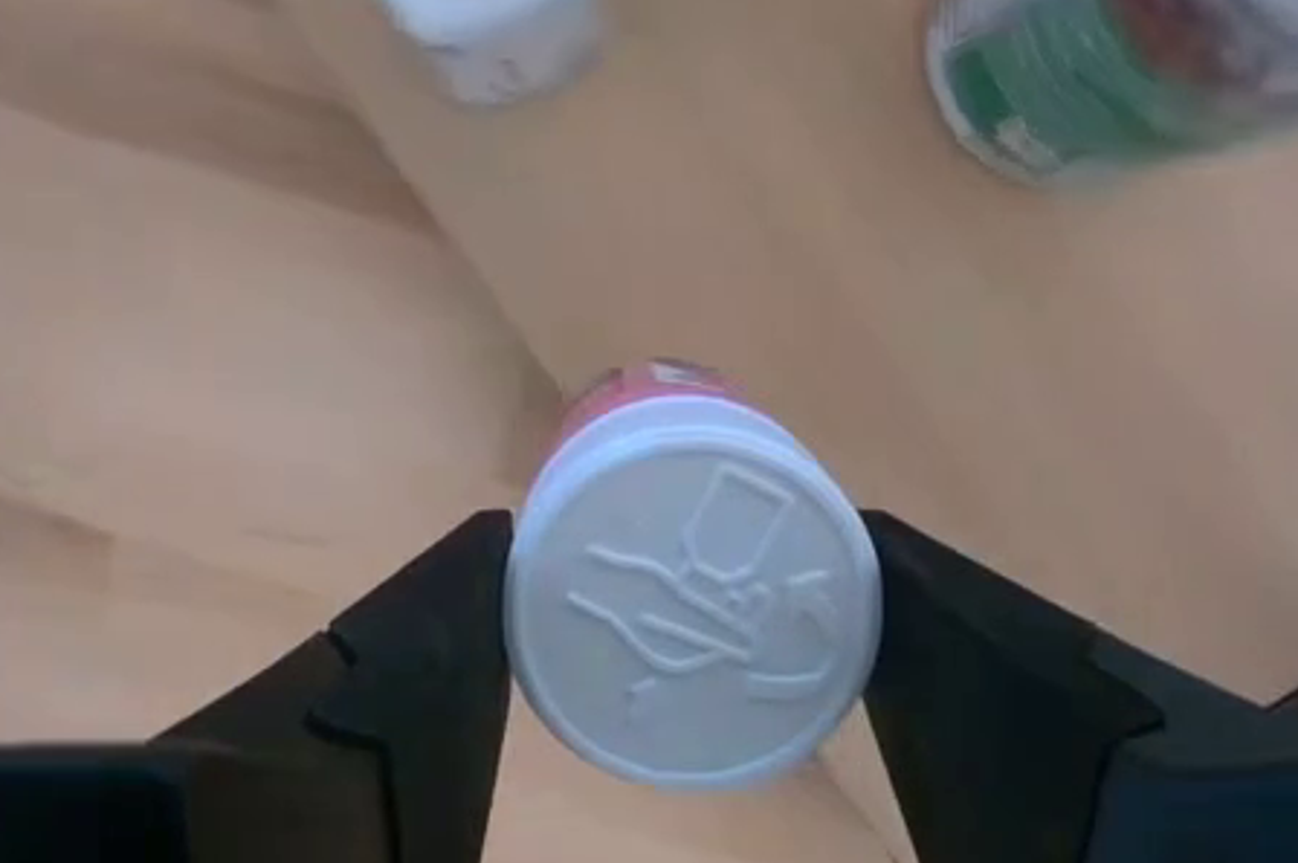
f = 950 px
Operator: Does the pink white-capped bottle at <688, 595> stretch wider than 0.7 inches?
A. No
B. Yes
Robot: B
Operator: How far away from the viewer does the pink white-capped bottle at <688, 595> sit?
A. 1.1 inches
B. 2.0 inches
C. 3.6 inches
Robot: C
